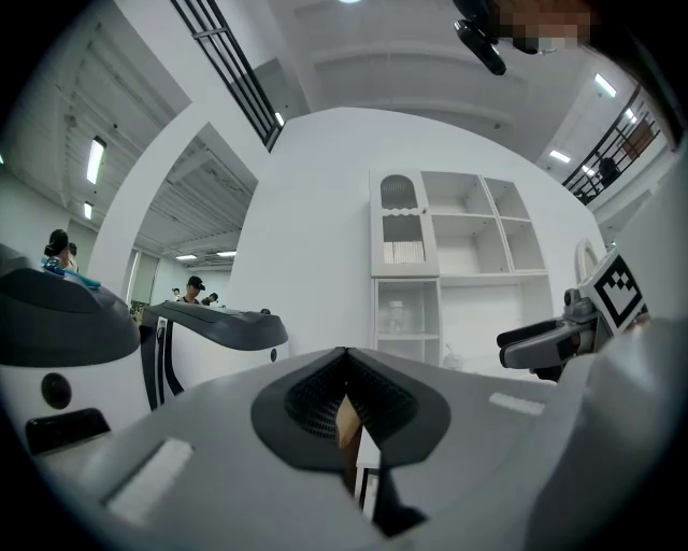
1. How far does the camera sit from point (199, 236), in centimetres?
274.5 cm, roughly.
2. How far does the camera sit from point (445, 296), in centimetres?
Around 81.6 cm.
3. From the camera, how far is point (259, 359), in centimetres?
Point (259, 359) sits about 47.5 cm away.
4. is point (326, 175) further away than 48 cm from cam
yep
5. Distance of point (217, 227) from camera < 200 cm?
nope
